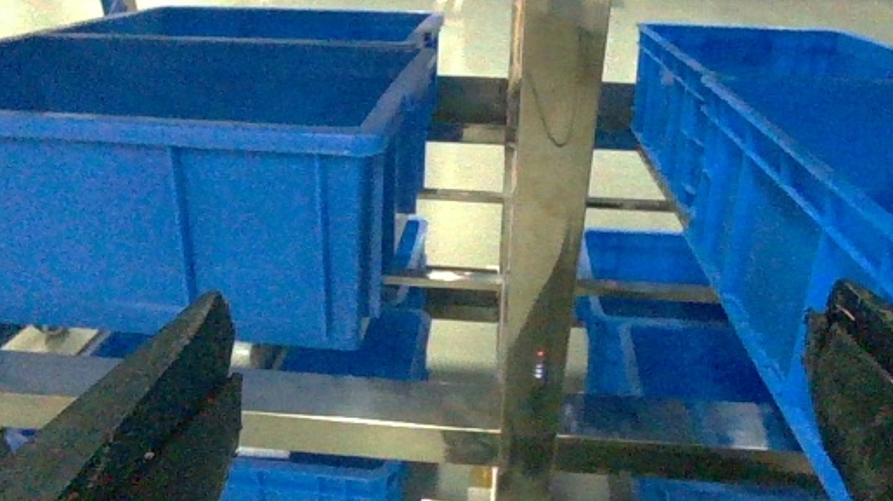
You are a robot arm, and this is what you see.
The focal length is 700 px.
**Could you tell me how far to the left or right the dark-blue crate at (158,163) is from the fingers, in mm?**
To line the gripper up with the dark-blue crate at (158,163), it needs to move 214 mm left.

